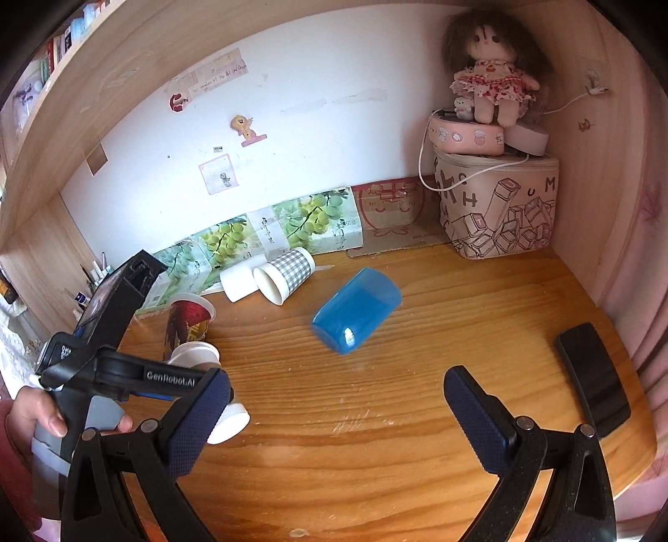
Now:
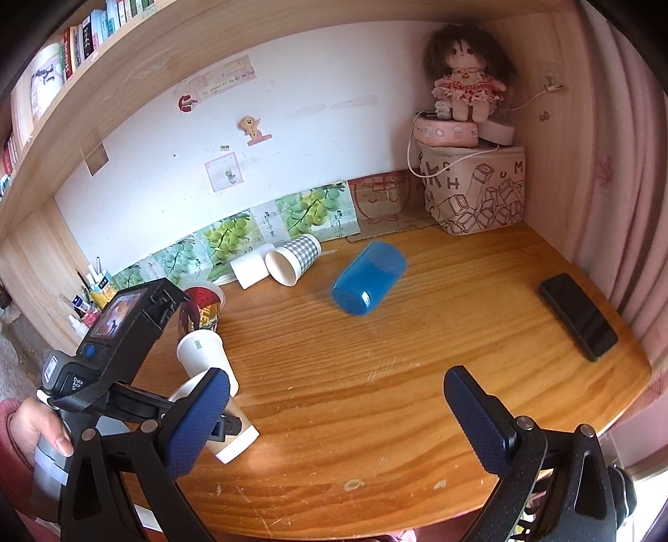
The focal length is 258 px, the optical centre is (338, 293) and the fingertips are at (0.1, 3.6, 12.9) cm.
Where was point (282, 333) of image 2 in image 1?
[260, 360]
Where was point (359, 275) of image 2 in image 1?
[343, 308]
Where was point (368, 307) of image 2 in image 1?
[351, 346]
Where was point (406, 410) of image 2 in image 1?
[366, 472]
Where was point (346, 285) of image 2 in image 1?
[325, 321]
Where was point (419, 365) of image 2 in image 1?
[393, 425]
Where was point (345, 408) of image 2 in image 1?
[306, 457]
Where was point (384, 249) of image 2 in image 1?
[376, 280]
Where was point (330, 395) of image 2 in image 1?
[294, 439]
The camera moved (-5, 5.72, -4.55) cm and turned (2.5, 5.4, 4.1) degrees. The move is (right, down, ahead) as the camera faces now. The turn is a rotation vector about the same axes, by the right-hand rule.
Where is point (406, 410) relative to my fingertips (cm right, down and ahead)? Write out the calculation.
In image 1: (366, 472)
Lens distortion: too large to triangulate
Estimated depth ≈ 24.3 cm
Right of the camera ≈ 7.1 cm
Down from the camera ≈ 12.1 cm
From the fingertips = (right, down, depth) - fingertips = (7.1, 12.1, 24.3) - (0.1, 3.6, 12.9) = (7.0, 8.5, 11.4) cm
Is that point where the fingertips would close? no
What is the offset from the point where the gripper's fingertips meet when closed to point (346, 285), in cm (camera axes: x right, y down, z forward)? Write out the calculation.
In image 1: (325, 321)
Lens distortion: small
With the camera's turn undone = (325, 321) rotated by (-2.5, -5.4, -4.1) degrees = (303, 335)
Disparity in y = 335 - 285 = 50 px
Pixels from centre = 335 - 293 = 42 px
Depth = (focal length × move down - pixels from centre × move ahead) / disparity = (258 × 5.72 - 42 × (-4.55)) / 50 = (1475.76 - (-191.1)) / 50 = 1666.86 / 50 = 33.3 cm
Right of the camera = (x - centre x) × depth / focal length = (346 - 338) × 33.3 / 258 = 1.0 cm
Down from the camera = (y - centre y) × depth / focal length = (285 - 293) × 33.3 / 258 = -1.0 cm
From the fingertips = (right, down, depth) - fingertips = (1.0, -1.0, 33.3) - (0.1, 3.6, 12.9) = (0.9, -4.6, 20.4) cm
Is that point where the fingertips would close? no
